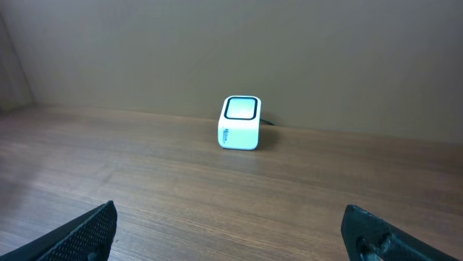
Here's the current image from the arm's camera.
**Question:** What distance is the scanner from the camera at? No need to be exact.
**Answer:** 52 cm.

**Question:** In this wrist-cam shot, is the scanner on the left or the right side of the fingers?
**Answer:** Right.

